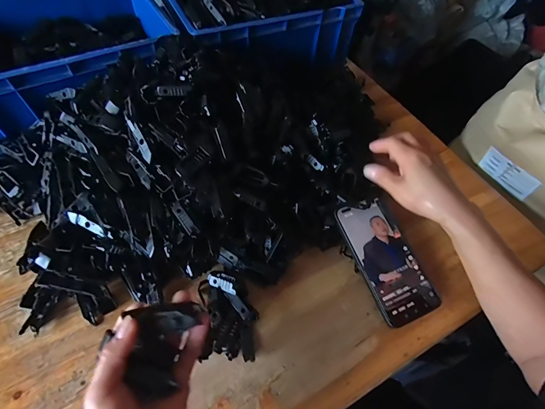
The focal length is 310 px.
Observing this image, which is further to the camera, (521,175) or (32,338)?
(521,175)

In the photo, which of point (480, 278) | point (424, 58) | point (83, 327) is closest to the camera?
point (480, 278)

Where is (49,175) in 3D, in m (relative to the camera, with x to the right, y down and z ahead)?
(-0.290, -0.038, 0.417)

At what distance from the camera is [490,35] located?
1518 mm

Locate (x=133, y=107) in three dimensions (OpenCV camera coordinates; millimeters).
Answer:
(-165, -116, 375)

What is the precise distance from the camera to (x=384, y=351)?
351mm

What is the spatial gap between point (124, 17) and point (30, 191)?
0.410 meters

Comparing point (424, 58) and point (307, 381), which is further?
point (424, 58)

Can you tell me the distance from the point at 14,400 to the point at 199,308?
194 millimetres

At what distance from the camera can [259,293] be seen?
387 millimetres

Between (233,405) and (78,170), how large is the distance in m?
0.345

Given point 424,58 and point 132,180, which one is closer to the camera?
point 132,180

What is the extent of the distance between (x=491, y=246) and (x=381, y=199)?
147 mm

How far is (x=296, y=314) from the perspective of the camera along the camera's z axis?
376 mm

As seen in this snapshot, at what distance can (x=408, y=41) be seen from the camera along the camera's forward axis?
3.723 feet

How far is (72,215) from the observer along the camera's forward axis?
1.232 feet

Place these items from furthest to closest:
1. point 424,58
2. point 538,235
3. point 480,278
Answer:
point 424,58
point 538,235
point 480,278

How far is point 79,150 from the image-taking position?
0.416 meters

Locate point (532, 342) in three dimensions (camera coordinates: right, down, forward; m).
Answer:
(0.279, 0.148, 0.315)

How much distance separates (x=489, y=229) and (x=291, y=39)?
450 millimetres

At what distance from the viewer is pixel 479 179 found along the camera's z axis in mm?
505

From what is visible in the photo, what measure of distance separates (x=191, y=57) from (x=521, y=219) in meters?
0.543

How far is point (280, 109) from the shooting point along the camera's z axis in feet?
1.427
